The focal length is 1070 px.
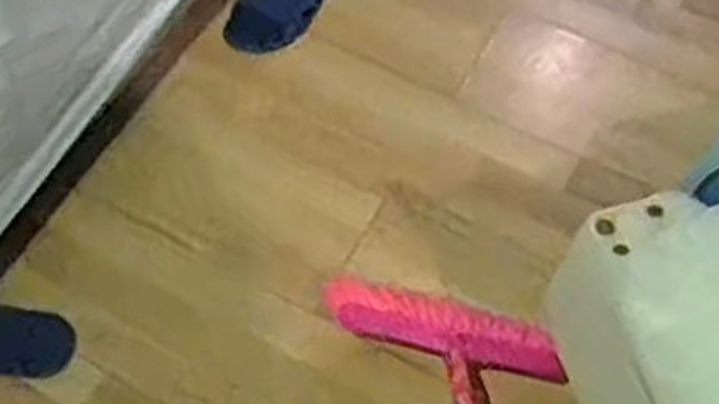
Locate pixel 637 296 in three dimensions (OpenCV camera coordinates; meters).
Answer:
(0.192, 0.065, 0.750)

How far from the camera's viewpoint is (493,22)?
160.0 cm

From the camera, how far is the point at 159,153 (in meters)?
1.454

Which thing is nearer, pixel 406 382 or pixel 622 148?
pixel 406 382

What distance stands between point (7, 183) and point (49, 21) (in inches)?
7.85

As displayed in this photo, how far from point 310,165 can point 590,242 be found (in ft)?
1.803

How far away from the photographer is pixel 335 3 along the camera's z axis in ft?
5.398

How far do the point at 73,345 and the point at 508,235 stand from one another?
0.605 metres

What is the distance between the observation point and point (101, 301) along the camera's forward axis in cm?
140.5

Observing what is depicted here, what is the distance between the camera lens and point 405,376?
1.291 meters

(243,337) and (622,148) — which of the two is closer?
(243,337)

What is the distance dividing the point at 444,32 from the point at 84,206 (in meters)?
0.591

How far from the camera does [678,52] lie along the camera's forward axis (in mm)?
1527

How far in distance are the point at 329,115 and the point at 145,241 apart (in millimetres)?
343

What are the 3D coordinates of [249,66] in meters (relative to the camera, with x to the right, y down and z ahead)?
(-0.162, -0.199, 1.572)

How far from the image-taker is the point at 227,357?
134.2cm

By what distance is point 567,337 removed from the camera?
1.145 meters

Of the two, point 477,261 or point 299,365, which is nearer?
point 299,365

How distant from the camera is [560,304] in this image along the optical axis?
3.694ft

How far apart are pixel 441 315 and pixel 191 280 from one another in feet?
1.136

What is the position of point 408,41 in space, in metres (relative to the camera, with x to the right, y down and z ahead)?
(0.073, -0.242, 1.628)
